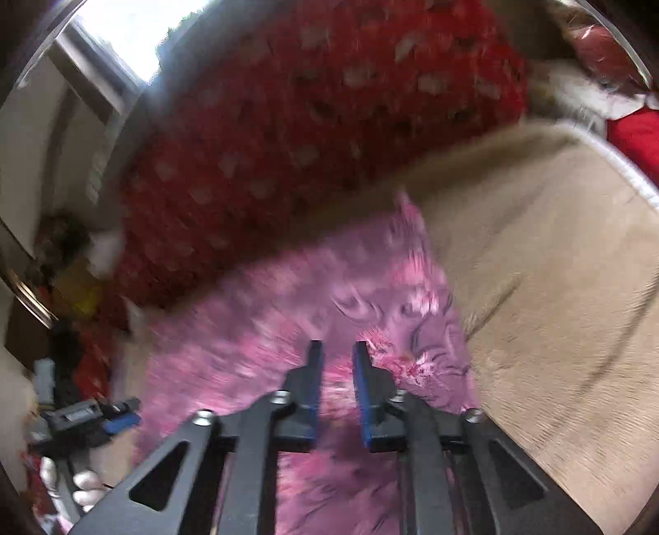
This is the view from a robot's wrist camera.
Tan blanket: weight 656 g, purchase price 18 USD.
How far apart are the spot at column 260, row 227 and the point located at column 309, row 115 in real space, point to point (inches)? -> 7.7 in.
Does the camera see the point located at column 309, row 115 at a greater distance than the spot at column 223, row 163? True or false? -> False.
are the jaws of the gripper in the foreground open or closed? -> They're open, with a gap between the two tips.
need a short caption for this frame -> A black gripper reaches toward a shiny piece of fabric lying on a tan blanket, with red patterned fabric behind.
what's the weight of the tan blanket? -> The tan blanket weighs 656 g.
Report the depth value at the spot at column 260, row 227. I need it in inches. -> 15.4 in.
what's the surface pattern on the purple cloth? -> swirly, raised pattern with pink patches
